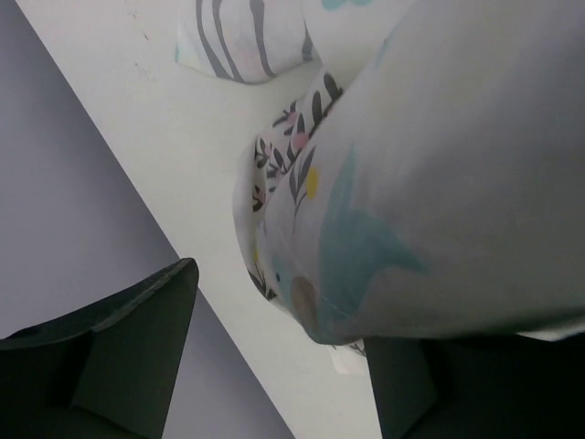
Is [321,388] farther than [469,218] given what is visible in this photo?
Yes

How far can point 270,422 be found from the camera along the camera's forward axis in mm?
333

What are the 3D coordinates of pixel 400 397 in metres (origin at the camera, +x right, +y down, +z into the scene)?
(0.026, 0.040, 0.082)

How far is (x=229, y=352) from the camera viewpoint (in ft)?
1.034

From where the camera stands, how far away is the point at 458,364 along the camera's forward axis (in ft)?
0.180

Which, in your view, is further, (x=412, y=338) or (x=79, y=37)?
(x=79, y=37)

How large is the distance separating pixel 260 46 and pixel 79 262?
20.1cm

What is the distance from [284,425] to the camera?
13.09 inches

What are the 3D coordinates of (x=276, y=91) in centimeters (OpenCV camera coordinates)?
(-0.5, -5.7, 15.2)

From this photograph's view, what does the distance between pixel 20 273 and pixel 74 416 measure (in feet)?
0.690

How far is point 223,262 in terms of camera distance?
0.793ft

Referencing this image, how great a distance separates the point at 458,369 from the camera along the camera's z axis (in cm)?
5.5

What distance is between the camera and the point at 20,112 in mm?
241

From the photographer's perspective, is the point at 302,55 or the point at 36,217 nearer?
the point at 302,55

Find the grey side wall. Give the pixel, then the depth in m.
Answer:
(82, 228), 0.257 m

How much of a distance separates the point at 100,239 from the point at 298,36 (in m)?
0.211

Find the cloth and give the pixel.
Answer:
(411, 165)

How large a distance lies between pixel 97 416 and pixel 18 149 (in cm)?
23.9

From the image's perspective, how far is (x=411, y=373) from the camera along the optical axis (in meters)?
0.075
